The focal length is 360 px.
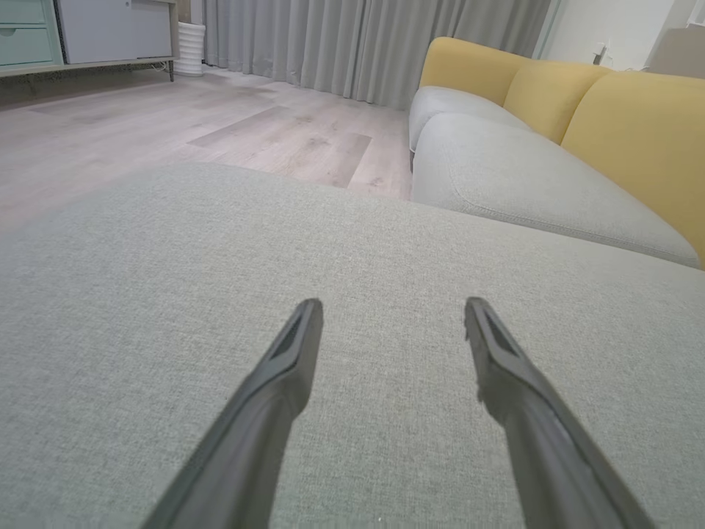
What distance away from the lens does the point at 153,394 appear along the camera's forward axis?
0.198m

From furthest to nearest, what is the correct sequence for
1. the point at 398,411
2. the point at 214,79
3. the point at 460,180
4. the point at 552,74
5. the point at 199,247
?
the point at 214,79 → the point at 552,74 → the point at 460,180 → the point at 199,247 → the point at 398,411

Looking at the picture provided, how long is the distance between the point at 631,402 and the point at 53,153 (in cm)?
173.3

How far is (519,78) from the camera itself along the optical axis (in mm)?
2309

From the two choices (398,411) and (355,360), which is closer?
(398,411)

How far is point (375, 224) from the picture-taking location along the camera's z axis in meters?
0.388

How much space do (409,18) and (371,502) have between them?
380.8 centimetres

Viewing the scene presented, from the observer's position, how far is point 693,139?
0.782 meters

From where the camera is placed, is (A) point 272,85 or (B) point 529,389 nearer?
(B) point 529,389

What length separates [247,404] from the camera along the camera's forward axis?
7.0cm

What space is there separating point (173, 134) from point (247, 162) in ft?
1.424

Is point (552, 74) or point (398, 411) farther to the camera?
point (552, 74)

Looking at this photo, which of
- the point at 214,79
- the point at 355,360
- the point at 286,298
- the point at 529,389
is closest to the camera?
the point at 529,389

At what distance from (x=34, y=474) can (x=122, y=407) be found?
0.138 feet

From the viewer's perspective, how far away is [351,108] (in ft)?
10.236

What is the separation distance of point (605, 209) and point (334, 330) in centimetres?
71.0

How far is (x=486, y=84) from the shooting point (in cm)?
251.2

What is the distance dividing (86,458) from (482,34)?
3871 mm

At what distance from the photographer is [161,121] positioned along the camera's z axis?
1856 mm

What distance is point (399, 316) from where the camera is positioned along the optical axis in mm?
265

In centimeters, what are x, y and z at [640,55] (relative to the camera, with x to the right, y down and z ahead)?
(133.8, -98.3, 152.8)

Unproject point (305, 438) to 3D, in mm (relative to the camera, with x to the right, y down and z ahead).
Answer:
(-24, 91, 186)

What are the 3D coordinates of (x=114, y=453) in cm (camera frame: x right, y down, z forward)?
(-11.3, 9.0, 17.4)
